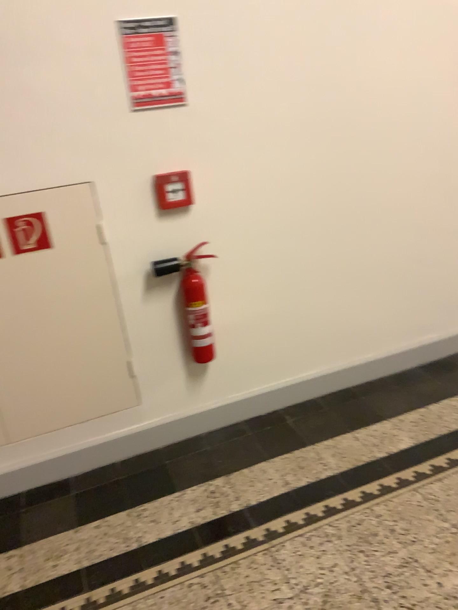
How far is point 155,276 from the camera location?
212 centimetres

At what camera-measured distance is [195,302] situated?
2141mm

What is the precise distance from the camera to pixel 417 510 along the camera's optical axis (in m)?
1.83

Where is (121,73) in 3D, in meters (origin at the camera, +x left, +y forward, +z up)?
(0.38, 1.84, 0.81)

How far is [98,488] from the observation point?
2.12 meters

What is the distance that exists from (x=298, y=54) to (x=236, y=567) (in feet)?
6.29

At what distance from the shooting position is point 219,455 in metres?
2.24

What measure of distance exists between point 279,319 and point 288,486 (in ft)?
2.46

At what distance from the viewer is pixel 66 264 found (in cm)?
198

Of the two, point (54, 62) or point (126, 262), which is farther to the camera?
point (126, 262)

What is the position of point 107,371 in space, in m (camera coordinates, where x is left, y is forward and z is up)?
(0.52, 2.18, -0.31)

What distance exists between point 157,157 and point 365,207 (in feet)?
3.26

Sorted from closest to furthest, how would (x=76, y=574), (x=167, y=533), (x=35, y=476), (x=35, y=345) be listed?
(x=76, y=574) → (x=167, y=533) → (x=35, y=345) → (x=35, y=476)

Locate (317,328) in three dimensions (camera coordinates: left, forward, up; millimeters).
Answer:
(-435, 2484, -149)

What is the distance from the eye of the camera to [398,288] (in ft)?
8.45

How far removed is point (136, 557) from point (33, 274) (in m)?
1.10

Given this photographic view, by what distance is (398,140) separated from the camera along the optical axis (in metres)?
2.31

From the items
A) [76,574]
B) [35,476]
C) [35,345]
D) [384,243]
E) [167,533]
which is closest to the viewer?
[76,574]

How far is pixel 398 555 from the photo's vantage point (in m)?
1.66

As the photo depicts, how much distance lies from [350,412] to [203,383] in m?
0.72

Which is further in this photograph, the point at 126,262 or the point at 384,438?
the point at 384,438

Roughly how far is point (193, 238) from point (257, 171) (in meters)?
0.39

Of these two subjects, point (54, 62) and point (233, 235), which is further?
point (233, 235)
